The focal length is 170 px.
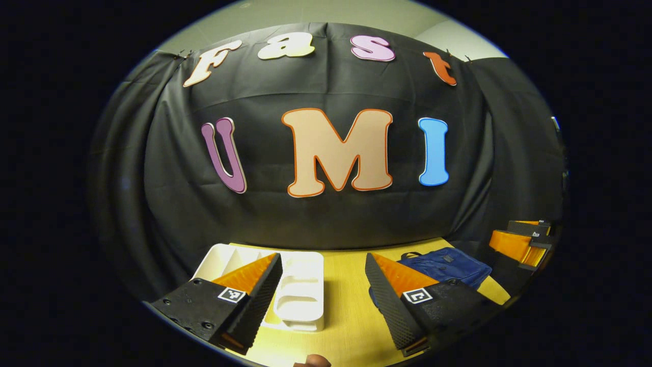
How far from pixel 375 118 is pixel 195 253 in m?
1.005

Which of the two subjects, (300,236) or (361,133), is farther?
(300,236)

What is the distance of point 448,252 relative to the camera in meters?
0.462

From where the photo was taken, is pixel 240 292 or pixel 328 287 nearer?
pixel 240 292

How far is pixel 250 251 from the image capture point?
0.388 m

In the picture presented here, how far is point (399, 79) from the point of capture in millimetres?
414

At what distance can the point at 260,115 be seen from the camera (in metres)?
0.436

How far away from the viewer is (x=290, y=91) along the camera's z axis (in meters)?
0.421

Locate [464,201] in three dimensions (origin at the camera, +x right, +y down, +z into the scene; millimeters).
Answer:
(649, 83, 553)

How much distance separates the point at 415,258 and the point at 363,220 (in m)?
0.296

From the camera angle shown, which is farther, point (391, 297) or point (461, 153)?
point (461, 153)

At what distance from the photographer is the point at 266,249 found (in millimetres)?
683

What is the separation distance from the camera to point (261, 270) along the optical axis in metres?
0.102

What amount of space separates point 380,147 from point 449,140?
1.039 feet

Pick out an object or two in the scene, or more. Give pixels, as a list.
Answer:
- white bookshelf (301, 295)
- wooden table (346, 316)

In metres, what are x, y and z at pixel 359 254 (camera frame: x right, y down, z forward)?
(0.145, 0.335, 0.640)

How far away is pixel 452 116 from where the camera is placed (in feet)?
1.463

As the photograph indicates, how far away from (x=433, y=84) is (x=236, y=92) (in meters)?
0.734
